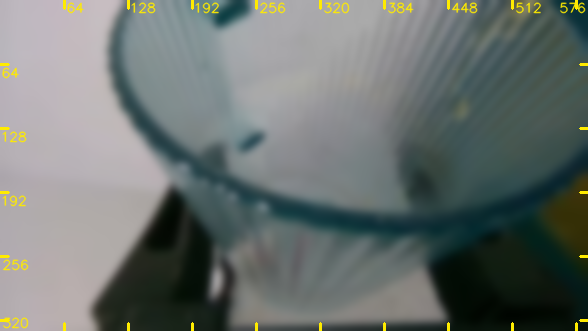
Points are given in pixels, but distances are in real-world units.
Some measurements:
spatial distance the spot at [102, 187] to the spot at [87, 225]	7.0cm
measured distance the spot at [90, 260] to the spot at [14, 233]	12.9cm
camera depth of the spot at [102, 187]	49.3cm
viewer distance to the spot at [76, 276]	40.9cm
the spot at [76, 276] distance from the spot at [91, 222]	8.0cm
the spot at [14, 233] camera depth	43.6cm
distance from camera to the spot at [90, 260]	42.1cm
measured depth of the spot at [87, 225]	45.1cm
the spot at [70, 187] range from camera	48.6cm
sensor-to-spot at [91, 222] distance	45.4cm
